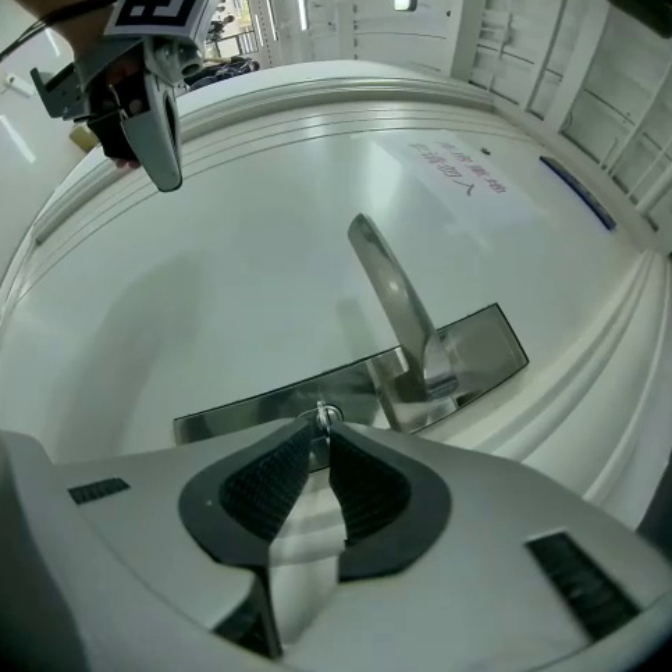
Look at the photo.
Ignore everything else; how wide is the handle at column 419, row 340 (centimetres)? Maybe 2.2 centimetres.
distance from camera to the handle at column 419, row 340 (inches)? Its depth is about 4.5 inches.
